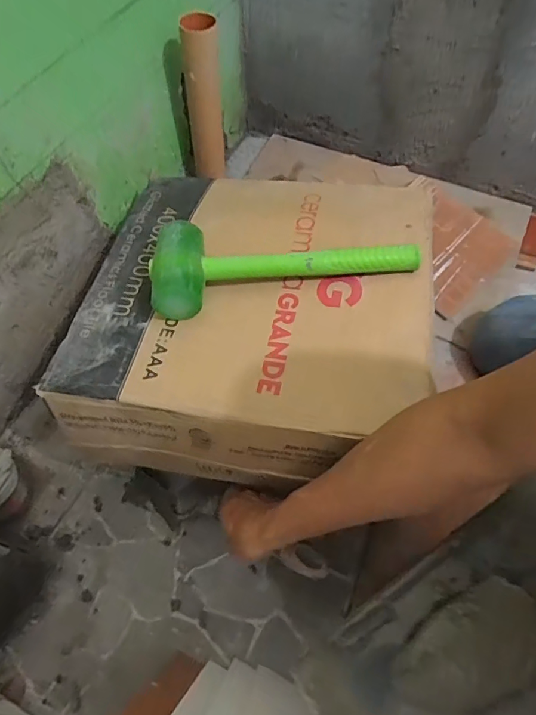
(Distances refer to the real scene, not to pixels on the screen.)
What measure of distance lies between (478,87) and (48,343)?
0.839 meters

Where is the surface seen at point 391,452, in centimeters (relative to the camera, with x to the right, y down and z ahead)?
(10.2, 7.8, 38.0)

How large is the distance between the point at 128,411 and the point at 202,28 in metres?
0.532

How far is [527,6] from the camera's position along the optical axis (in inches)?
27.12

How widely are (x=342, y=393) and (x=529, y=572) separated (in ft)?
0.733

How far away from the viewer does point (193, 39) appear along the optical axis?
0.644 metres

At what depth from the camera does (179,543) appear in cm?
65.5

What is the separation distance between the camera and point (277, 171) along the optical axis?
991 millimetres

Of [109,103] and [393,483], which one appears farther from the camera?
[109,103]

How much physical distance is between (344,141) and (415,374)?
67.7 cm

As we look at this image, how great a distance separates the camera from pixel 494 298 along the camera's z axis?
0.846 m

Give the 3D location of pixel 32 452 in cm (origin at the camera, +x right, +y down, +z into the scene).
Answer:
(-35.6, 14.4, 70.0)

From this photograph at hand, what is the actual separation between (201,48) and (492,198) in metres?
0.625

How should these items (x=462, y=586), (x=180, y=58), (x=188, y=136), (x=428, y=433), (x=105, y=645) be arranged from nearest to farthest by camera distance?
(x=428, y=433)
(x=462, y=586)
(x=105, y=645)
(x=180, y=58)
(x=188, y=136)

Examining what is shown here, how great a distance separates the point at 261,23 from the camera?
849 mm

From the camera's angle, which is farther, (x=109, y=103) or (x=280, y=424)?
(x=109, y=103)

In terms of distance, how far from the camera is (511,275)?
87.2 centimetres

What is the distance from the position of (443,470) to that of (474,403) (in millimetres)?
65

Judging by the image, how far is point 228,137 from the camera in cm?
101.6

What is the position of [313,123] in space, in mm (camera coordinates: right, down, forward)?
(96, -499, 971)

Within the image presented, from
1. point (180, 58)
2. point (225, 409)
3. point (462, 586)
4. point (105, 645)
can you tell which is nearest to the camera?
point (462, 586)

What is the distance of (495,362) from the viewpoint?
28.41 inches

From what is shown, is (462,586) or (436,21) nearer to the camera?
(462,586)
